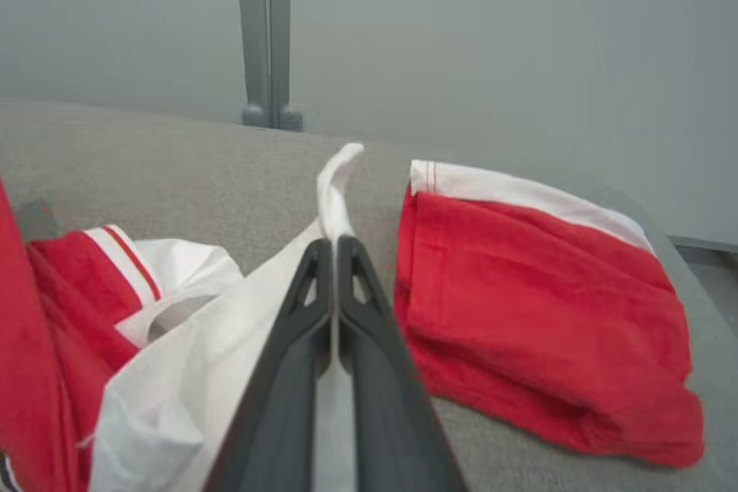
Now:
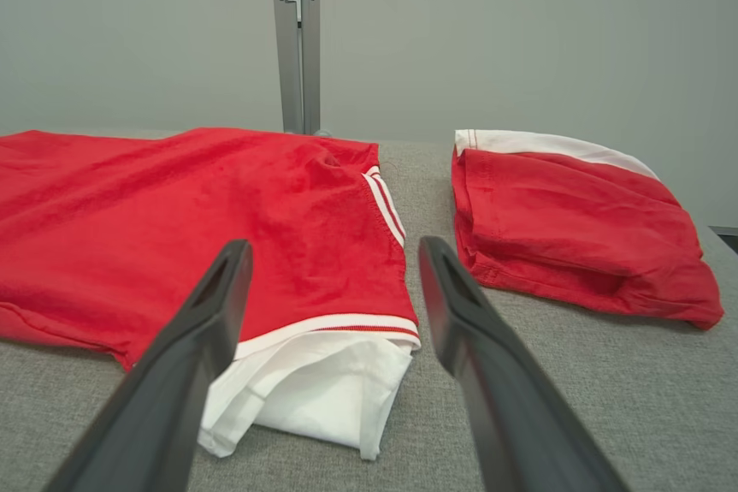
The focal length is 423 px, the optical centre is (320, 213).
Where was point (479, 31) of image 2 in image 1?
[474, 7]
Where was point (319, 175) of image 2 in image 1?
moved
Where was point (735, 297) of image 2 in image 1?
[720, 410]
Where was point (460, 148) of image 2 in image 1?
[415, 187]
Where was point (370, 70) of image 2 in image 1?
[346, 42]
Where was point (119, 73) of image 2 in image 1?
[60, 23]
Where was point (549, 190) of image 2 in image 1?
[514, 260]
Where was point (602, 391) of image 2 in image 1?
out of view
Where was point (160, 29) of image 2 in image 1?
out of view
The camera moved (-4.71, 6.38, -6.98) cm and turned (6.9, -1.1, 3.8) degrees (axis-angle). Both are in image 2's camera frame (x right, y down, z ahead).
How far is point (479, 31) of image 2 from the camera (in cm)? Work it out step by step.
Match in image 1: (474, 7)
Lens distortion: small
Corrected for the turn = (474, 7) rotated by (-6.9, 1.1, -3.8) degrees = (463, 56)
Shift in y = 56 − 31 = 25 px
Pixels from centre = 56 − 213 = -157 px
Depth = (focal length × move down − pixels from centre × move ahead) / shift = (423 × 6.38 − (-157) × (-6.98)) / 25 = (2698.74 − 1095.86) / 25 = 1602.88 / 25 = 64.1 cm
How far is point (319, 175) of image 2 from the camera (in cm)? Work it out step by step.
Match in image 1: it moved, so can't triangulate
Depth ≈ 31.9 cm
